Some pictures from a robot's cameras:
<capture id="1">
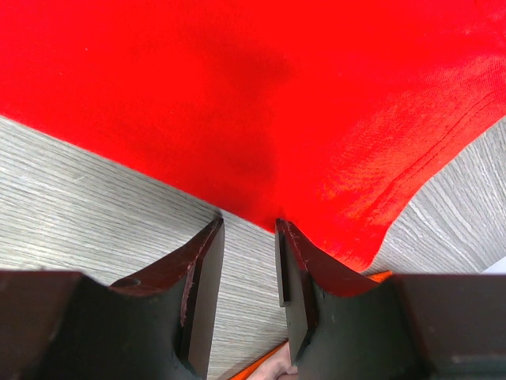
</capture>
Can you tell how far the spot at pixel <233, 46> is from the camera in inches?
about 3.9 in
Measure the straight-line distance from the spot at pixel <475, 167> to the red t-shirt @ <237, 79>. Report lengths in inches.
about 6.6 in
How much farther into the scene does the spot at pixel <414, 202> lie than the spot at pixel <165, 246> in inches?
about 1.8 in
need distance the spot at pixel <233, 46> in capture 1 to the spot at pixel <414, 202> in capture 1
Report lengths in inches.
about 6.0 in
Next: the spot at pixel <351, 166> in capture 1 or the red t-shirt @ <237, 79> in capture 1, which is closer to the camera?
the red t-shirt @ <237, 79> in capture 1
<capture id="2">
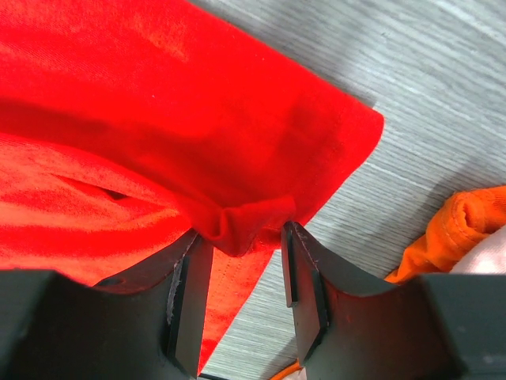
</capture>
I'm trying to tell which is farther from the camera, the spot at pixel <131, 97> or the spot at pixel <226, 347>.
the spot at pixel <226, 347>
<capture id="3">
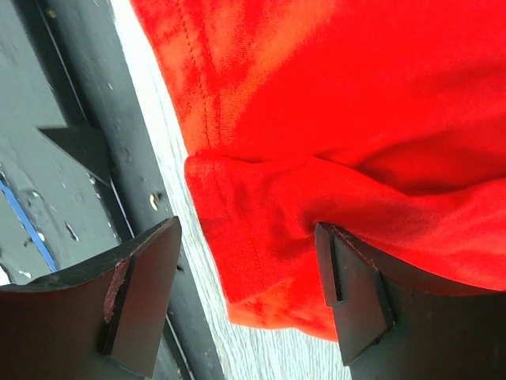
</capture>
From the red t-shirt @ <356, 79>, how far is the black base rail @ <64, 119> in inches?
about 5.3 in
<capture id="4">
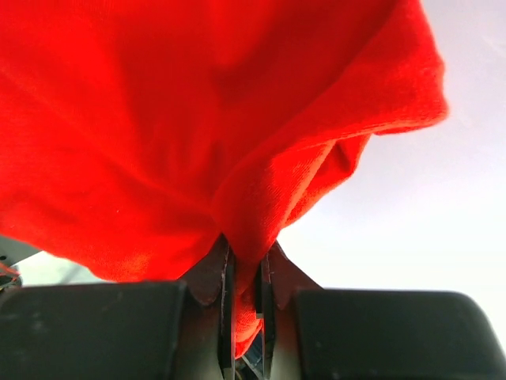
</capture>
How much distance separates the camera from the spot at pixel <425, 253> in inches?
about 12.9 in
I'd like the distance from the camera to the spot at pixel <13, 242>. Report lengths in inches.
about 11.8 in
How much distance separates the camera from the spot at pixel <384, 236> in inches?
about 13.5 in
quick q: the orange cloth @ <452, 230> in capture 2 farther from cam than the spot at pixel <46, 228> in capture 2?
no
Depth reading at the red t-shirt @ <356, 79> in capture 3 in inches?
about 4.4 in
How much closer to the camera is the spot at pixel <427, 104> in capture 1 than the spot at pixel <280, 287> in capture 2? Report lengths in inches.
2.1 in
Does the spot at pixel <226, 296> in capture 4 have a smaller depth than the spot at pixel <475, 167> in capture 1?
yes
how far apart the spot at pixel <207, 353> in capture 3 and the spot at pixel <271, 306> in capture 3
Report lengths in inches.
about 5.5 in
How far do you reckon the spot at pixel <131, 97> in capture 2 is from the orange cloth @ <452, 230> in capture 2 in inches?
about 6.0 in
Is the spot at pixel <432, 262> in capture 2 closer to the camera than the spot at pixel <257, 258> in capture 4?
no
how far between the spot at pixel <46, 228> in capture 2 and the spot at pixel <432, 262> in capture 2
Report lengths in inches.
about 8.1 in
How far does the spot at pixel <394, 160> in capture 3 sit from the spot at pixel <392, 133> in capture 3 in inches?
about 0.5 in
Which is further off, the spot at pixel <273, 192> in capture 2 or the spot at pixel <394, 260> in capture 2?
the spot at pixel <394, 260> in capture 2
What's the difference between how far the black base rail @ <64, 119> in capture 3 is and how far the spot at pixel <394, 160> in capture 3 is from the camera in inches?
about 0.9 in
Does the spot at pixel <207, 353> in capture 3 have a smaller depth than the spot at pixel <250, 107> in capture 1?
no
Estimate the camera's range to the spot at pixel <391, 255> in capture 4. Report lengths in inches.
about 13.8 in
